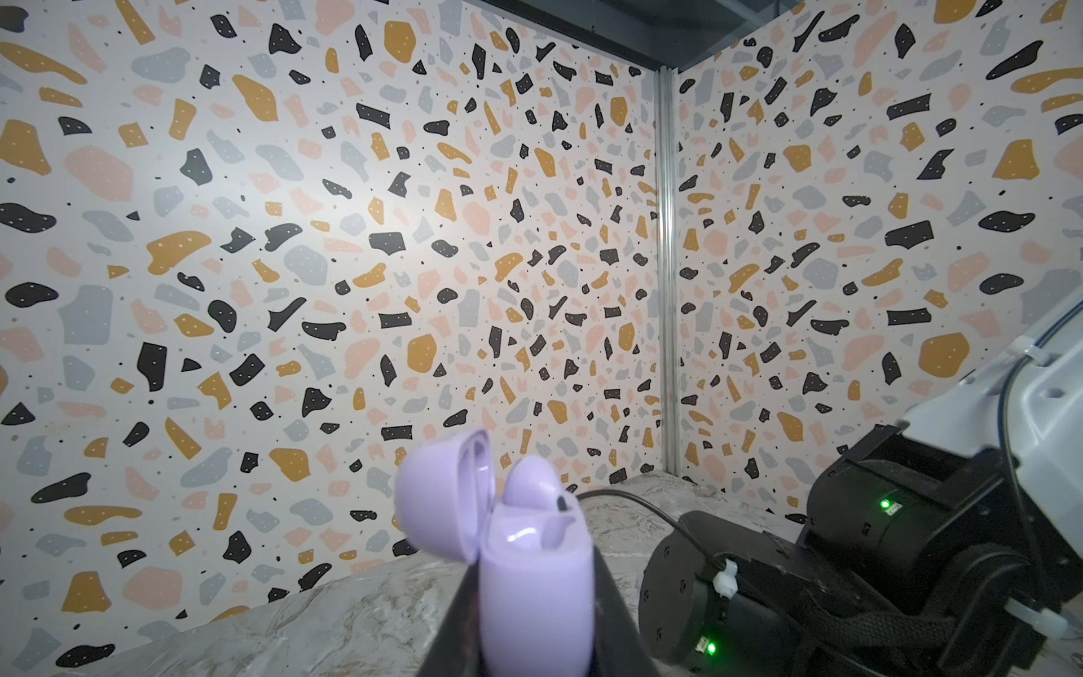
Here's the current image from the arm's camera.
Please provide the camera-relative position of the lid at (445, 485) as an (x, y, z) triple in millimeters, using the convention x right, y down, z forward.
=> (-17, 24, 75)
